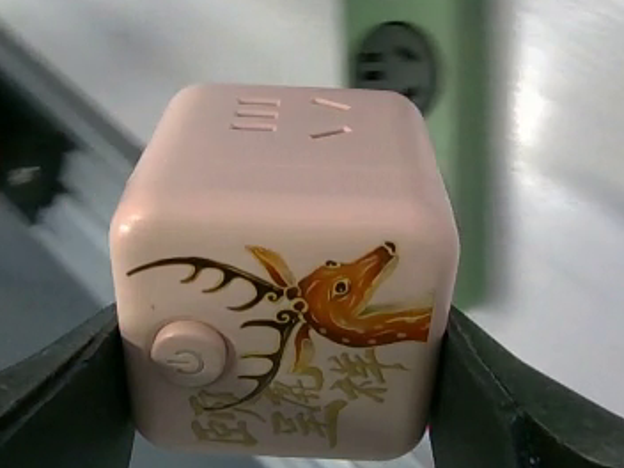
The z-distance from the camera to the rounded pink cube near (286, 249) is eleven centimetres.
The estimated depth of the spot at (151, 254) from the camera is eleven centimetres.
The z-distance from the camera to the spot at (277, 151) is twelve centimetres.
